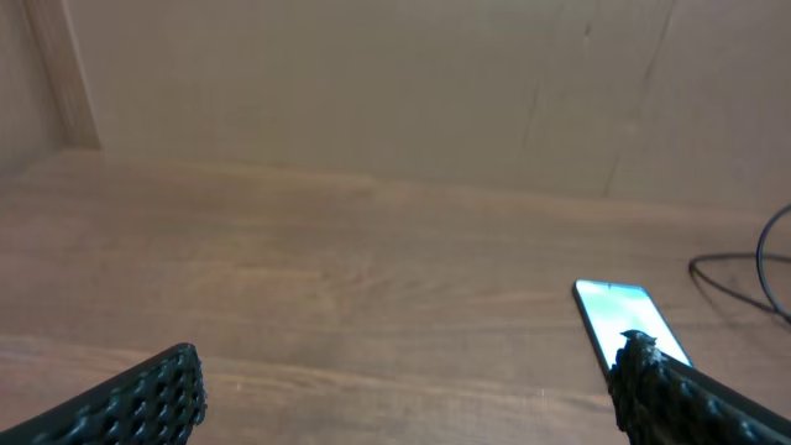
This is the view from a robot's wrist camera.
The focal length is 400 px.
Suppose you drive the end effector forward by 100 millimetres. Would you still come up short of the phone @ [616, 304]? Write 1 for yes and 0 for no. Answer: 1
Gripper needs to go left or right to reach the phone @ [616, 304]? Tell me briefly. Answer: Right, that's it.
